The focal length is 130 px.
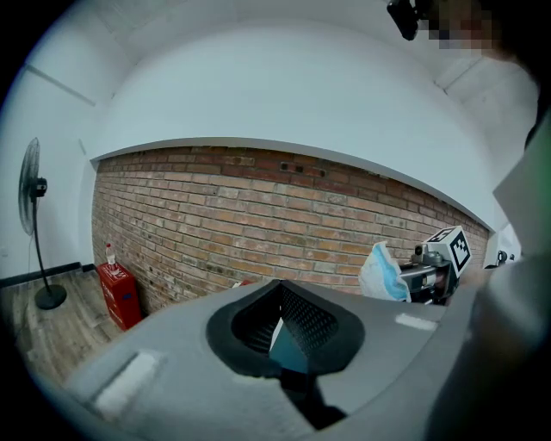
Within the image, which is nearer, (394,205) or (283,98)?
(283,98)

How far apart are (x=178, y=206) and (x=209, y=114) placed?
52.3 cm

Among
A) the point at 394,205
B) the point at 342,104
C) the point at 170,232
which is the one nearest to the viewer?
the point at 342,104

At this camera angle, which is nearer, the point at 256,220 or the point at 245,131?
the point at 245,131

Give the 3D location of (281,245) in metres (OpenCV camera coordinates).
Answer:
(0.022, 0.128, 0.619)

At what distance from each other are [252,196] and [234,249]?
0.916ft

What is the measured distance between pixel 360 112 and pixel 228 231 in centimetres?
88.2

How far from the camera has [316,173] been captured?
60.8cm

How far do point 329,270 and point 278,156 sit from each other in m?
0.634

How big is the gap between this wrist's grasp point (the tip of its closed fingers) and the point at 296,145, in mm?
519

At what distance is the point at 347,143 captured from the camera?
1.514 ft

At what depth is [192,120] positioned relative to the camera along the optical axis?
492 millimetres

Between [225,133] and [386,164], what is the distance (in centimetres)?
73.0

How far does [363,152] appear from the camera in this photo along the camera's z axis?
45.9 cm

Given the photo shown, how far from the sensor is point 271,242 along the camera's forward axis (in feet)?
2.036

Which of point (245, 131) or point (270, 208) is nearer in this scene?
point (245, 131)

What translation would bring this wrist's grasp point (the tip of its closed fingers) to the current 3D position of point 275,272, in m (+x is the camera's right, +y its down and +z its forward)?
(-0.015, 0.216, 0.510)

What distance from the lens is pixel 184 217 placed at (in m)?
0.644

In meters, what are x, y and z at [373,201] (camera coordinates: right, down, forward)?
(0.512, -0.089, 0.595)

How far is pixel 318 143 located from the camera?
467 mm

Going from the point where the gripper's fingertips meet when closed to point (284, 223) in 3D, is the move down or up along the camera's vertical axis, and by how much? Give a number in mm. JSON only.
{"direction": "up", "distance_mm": 30}

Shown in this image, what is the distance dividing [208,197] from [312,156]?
560 mm

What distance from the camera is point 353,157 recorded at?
470 millimetres

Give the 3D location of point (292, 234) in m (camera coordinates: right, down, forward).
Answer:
(0.075, 0.077, 0.616)

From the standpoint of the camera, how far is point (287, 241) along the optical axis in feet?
2.024

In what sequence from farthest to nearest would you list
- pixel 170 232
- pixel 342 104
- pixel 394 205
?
pixel 170 232 > pixel 394 205 > pixel 342 104

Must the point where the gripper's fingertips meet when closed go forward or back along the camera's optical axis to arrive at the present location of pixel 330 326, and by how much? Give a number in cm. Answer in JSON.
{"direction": "back", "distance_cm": 6.1}
